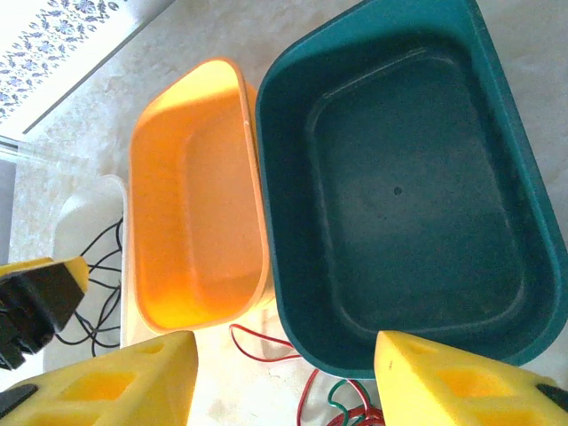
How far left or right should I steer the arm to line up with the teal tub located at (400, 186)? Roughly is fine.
9 centimeters to the right.

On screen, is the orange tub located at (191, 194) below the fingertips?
No.

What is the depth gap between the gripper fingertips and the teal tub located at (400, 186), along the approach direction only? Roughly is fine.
About 18 centimeters.

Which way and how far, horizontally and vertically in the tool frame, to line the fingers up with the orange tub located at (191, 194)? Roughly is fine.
11 centimeters to the left, 8 centimeters down.

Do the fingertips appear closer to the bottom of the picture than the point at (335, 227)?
Yes.

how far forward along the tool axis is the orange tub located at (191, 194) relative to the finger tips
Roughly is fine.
About 30 centimeters.

